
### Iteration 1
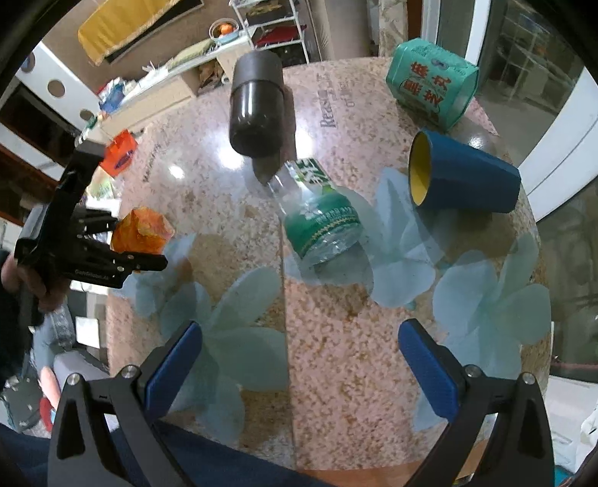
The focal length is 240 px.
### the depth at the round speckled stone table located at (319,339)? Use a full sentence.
The photo places the round speckled stone table located at (319,339) at a depth of 21.0 centimetres.

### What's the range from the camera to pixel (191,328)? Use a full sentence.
In camera coordinates, pixel (191,328) has a depth of 9.7 centimetres.

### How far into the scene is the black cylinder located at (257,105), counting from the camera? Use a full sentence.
The photo places the black cylinder located at (257,105) at a depth of 23.4 centimetres.

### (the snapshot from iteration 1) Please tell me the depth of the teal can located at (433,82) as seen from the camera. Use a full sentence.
The estimated depth of the teal can located at (433,82) from the camera is 18.0 centimetres.

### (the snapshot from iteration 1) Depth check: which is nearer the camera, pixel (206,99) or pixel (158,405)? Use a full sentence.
Comparing how far pixel (206,99) and pixel (158,405) are from the camera, the nearer is pixel (158,405).


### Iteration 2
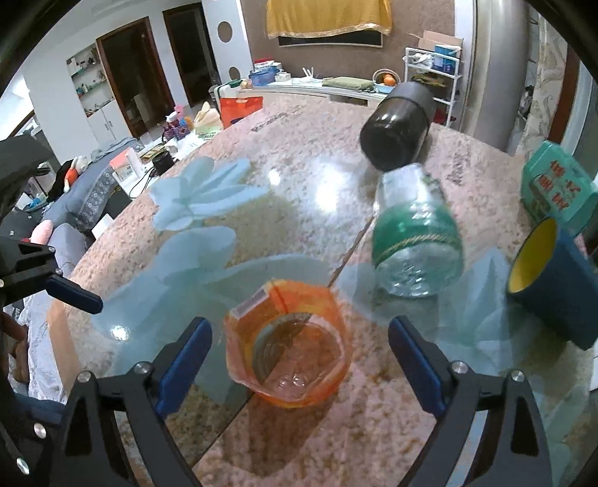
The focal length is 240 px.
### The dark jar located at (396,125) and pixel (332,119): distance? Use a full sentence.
Pixel (332,119) lies at a distance from the dark jar located at (396,125) of about 18.2 centimetres.

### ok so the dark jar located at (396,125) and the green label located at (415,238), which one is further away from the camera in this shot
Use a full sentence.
Comparing the green label located at (415,238) and the dark jar located at (396,125), the more distant object is the dark jar.

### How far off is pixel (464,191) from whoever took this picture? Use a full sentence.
Along the camera's viewing axis, pixel (464,191) is 21.8 centimetres out.

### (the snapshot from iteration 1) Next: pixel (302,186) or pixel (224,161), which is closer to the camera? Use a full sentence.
Looking at pixel (302,186) and pixel (224,161), what sits nearer the lens is pixel (302,186).

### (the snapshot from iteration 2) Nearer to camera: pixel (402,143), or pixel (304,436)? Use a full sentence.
Of pixel (304,436) and pixel (402,143), the one nearer the lens is pixel (304,436).

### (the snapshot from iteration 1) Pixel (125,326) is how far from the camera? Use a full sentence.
Pixel (125,326) is at a depth of 26.8 centimetres.

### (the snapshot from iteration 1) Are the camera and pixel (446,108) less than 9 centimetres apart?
No

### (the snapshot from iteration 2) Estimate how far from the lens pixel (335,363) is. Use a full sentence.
The depth of pixel (335,363) is 13.6 centimetres.

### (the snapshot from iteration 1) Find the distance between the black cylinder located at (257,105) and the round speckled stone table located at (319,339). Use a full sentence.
From the black cylinder located at (257,105) to the round speckled stone table located at (319,339) it is 25.9 centimetres.

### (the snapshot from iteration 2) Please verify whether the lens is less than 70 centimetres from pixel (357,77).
No

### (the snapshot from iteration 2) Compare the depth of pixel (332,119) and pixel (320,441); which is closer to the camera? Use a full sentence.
The nearer to the camera, of pixel (332,119) and pixel (320,441), is pixel (320,441).

